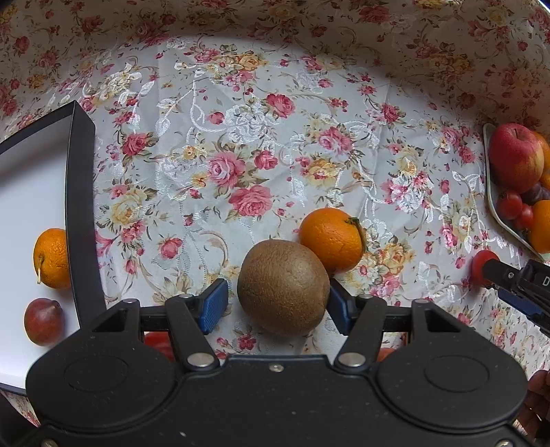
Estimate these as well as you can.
what is distance of the surface at [234, 232] to the camera
=> Around 173 mm
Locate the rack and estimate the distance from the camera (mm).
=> There isn't a rack in this view.
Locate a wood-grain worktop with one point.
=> I can't see the wood-grain worktop here.
Say the depth of the surface at [333, 290].
=> Around 125 mm
Can you see the orange? Write 1 for yes and 0 for no.
=> 1
Give me the depth of the brown kiwi.
=> Around 115 mm
